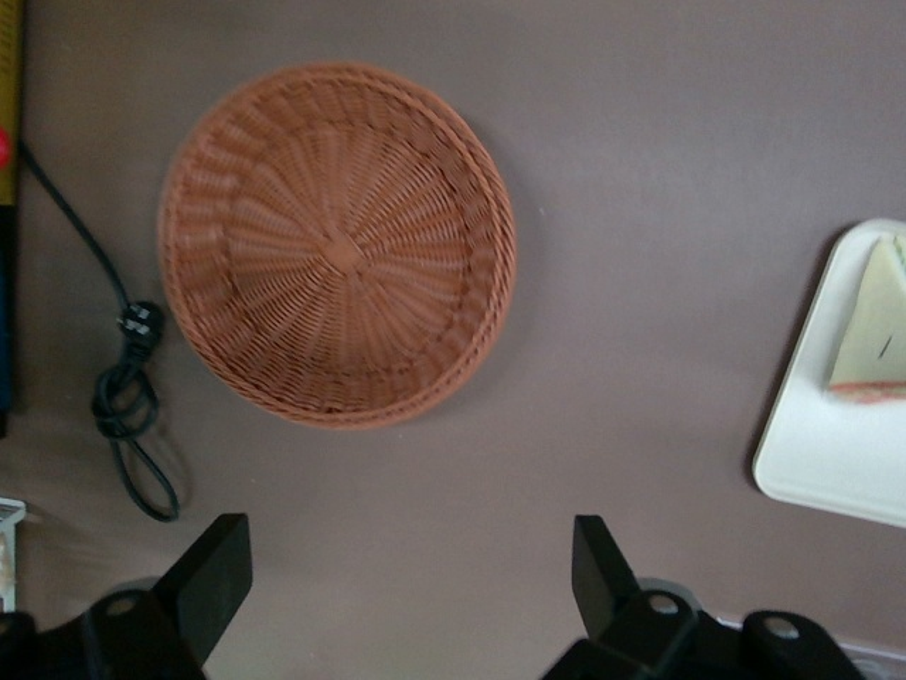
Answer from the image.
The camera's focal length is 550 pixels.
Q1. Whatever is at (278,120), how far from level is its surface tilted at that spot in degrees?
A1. Roughly 56 degrees.

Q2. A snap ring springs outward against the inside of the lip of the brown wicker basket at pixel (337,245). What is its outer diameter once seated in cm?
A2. Roughly 28 centimetres.

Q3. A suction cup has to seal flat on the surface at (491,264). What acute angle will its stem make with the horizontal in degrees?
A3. Roughly 30 degrees.

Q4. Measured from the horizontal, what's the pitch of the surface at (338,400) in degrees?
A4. Roughly 58 degrees.

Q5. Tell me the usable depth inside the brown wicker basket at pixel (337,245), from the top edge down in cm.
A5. Roughly 5 centimetres.

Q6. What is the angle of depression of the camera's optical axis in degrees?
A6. Roughly 78 degrees.

